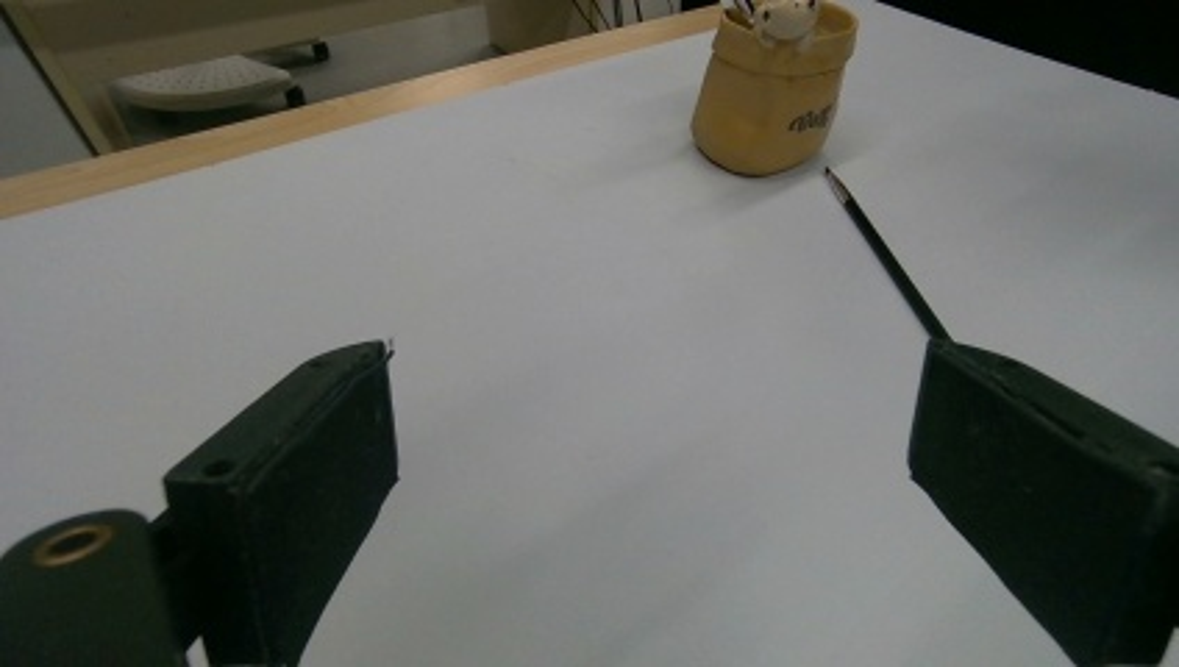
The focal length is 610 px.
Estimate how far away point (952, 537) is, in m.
0.200
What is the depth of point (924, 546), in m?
0.198
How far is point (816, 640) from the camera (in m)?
0.177
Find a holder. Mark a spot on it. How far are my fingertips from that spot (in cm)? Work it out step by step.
Where the fingertips would meet: at (641, 373), depth ≈ 11.4 cm
Holder: at (771, 87), depth ≈ 32.1 cm
Forward = object depth − fingertip depth = 32.1 − 11.4 = 20.7 cm
Right of the fingertips ≈ 8.7 cm
Down from the fingertips ≈ -13.9 cm
Distance = √(forward² + right² + down²) = √(20.7² + 8.7² + (-13.9)²) = 26.4 cm
